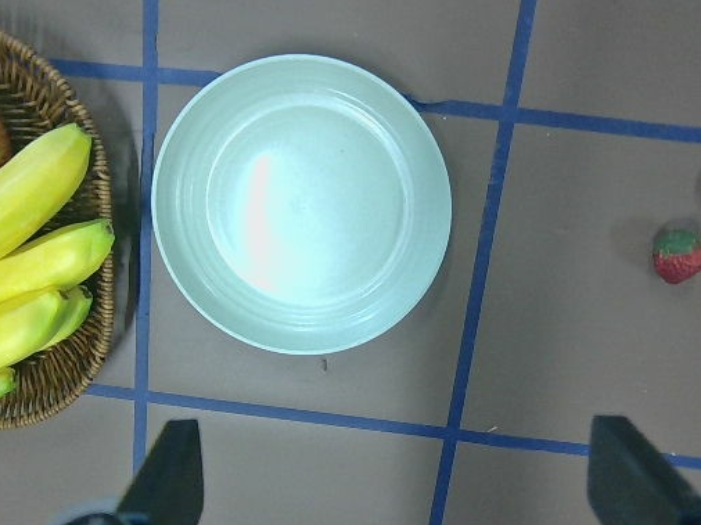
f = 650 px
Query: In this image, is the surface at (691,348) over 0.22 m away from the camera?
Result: Yes.
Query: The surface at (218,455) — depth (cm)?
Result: 50.7 cm.
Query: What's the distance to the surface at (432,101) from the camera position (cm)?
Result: 42.8 cm.
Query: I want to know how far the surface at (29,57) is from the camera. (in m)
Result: 0.397 m.
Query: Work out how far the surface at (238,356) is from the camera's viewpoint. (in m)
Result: 0.483 m.
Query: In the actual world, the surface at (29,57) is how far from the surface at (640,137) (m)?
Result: 0.390 m.
